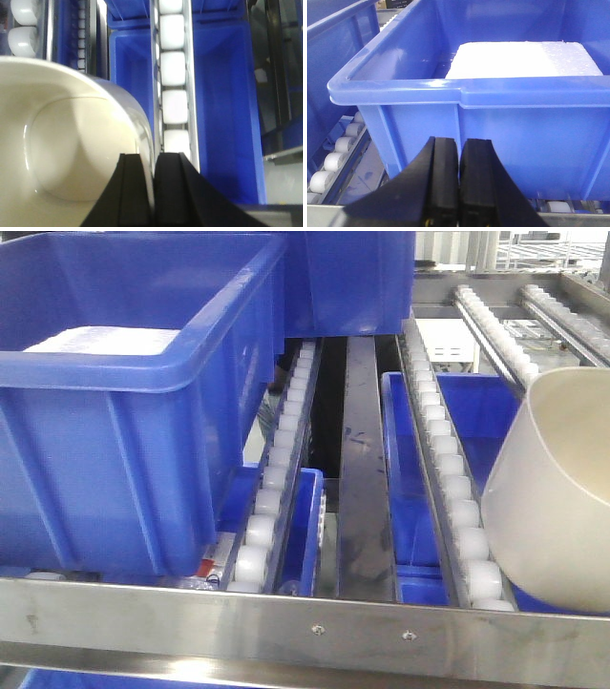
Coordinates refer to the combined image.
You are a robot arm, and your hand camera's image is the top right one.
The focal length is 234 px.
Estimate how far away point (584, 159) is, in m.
0.232
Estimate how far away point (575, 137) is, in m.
0.216
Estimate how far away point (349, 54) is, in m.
0.453
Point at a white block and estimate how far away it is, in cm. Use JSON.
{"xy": [522, 58], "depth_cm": 41.9}
